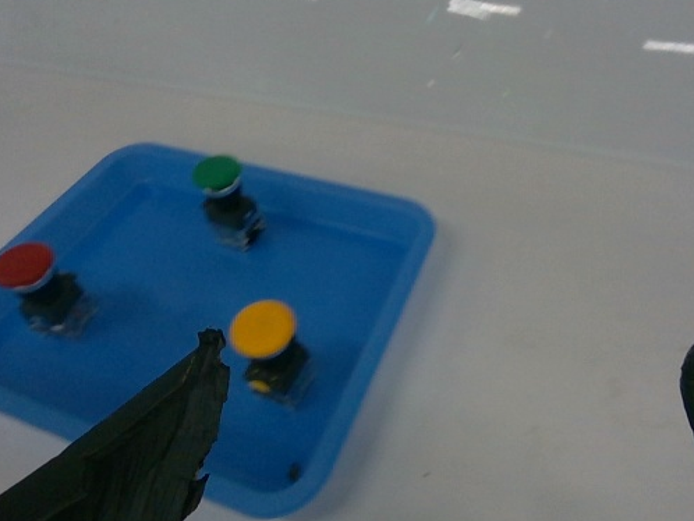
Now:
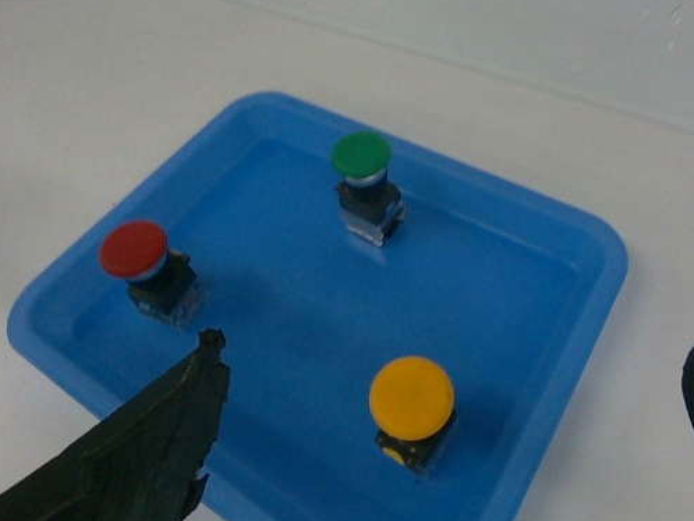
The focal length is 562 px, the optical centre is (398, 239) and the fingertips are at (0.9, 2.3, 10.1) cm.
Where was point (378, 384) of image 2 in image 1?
[236, 323]
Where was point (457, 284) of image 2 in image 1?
[310, 269]
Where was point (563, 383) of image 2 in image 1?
[387, 319]
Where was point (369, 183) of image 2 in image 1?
[226, 193]
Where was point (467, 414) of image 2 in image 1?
[321, 356]
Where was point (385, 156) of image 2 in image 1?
[236, 170]
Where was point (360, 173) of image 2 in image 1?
[217, 185]
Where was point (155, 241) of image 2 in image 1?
[43, 256]
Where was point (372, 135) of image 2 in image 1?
[225, 157]
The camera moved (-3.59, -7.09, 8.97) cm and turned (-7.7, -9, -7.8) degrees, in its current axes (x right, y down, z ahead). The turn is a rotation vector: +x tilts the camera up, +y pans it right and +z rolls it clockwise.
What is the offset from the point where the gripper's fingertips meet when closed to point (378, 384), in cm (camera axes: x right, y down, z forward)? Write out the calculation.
Same point in image 1: (236, 323)
Lens distortion: small
With the camera's turn undone = (236, 323) rotated by (7.7, 9, 7.8) degrees = (325, 230)
Shift in y = 230 - 384 = -154 px
Pixels from centre = 230 - 239 = -9 px
Depth = (focal length * move down - pixels from centre * move ahead) / shift = (562 * (-7.09) - (-9) * 8.97) / (-154) = (-3984.58 - (-80.73)) / (-154) = -3903.85 / (-154) = 25.3 cm
Right of the camera = (x - centre x) * depth / focal length = (378 - 398) * 25.3 / 562 = -0.9 cm
Down from the camera = (y - centre y) * depth / focal length = (384 - 239) * 25.3 / 562 = 6.5 cm
From the fingertips = (right, down, depth) - fingertips = (-0.9, 6.5, 25.3) - (0.9, 2.3, 10.1) = (-1.8, 4.2, 15.2) cm
Between the fingers? no
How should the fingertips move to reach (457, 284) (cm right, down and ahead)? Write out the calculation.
Same point in image 1: (310, 269)
Lens distortion: small
With the camera's turn undone = (310, 269) rotated by (7.7, 9, 7.8) degrees = (401, 187)
Shift in y = 187 - 284 = -97 px
Pixels from centre = 187 - 239 = -52 px
Depth = (focal length * move down - pixels from centre * move ahead) / shift = (562 * (-7.09) - (-52) * 8.97) / (-97) = (-3984.58 - (-466.44)) / (-97) = -3518.14 / (-97) = 36.3 cm
Right of the camera = (x - centre x) * depth / focal length = (457 - 398) * 36.3 / 562 = 3.8 cm
Down from the camera = (y - centre y) * depth / focal length = (284 - 239) * 36.3 / 562 = 2.9 cm
From the fingertips = (right, down, depth) - fingertips = (3.8, 2.9, 36.3) - (0.9, 2.3, 10.1) = (2.9, 0.6, 26.2) cm
Between the fingers? no
